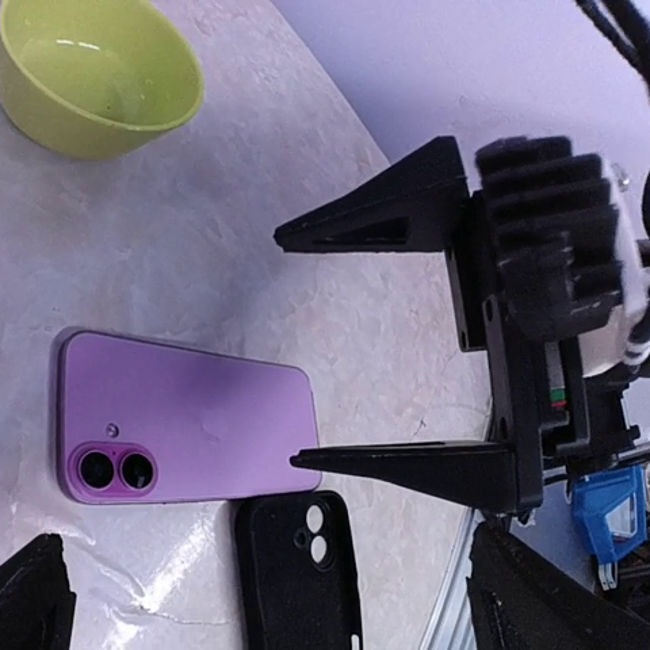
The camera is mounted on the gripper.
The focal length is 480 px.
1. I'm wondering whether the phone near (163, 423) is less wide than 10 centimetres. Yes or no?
yes
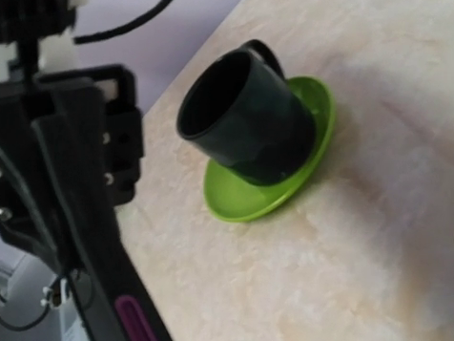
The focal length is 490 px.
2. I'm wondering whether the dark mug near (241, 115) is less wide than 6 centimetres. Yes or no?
no
